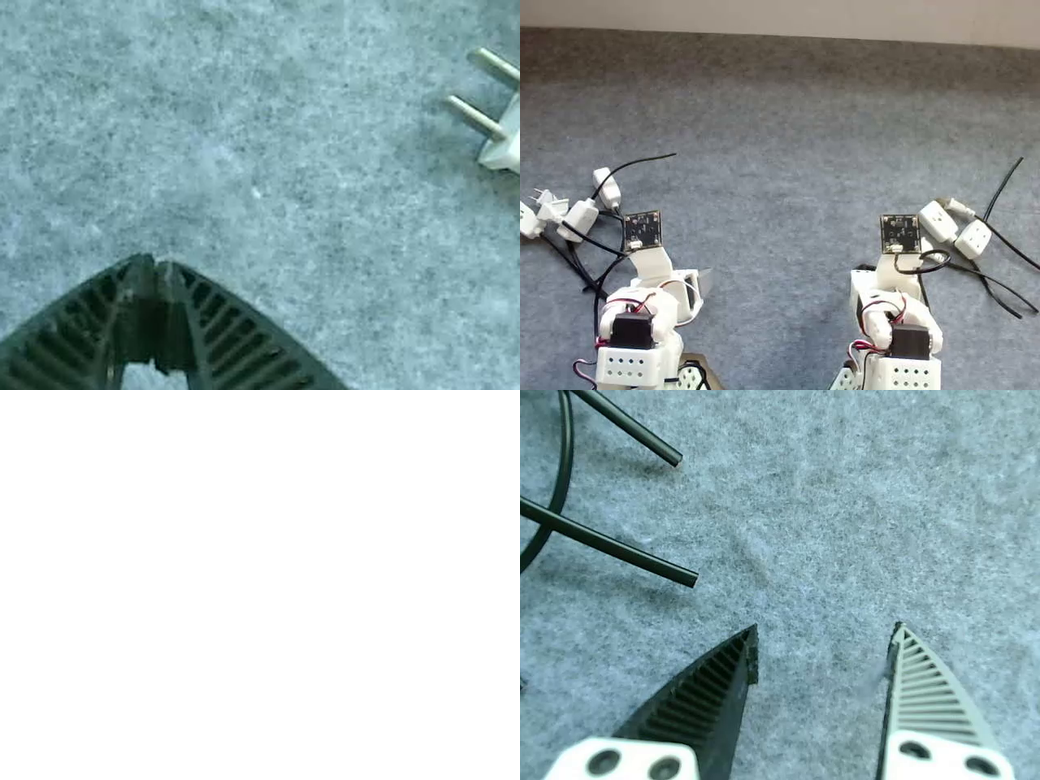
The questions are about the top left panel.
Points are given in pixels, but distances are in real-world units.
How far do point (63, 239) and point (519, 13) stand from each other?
0.117 m

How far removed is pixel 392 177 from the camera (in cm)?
15.3

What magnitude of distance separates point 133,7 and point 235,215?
53 mm

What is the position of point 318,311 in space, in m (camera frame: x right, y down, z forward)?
(0.012, 0.025, 0.147)

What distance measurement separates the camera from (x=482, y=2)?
160 millimetres

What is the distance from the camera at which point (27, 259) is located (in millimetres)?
142

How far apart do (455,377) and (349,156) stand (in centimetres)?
5.2

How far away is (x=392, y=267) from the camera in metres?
0.150

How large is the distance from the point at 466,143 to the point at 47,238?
0.313 ft

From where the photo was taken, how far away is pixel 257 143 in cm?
15.0

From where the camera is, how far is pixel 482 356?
150mm

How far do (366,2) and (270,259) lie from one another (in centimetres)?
6.4

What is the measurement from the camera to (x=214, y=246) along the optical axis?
0.480 ft

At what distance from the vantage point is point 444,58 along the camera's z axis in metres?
0.158

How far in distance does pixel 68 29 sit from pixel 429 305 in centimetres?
10.1

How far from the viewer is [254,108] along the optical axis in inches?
5.94

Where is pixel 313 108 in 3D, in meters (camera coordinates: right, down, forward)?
(0.012, -0.020, 0.152)

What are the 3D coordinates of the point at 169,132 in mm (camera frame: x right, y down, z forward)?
(-20, -14, 148)
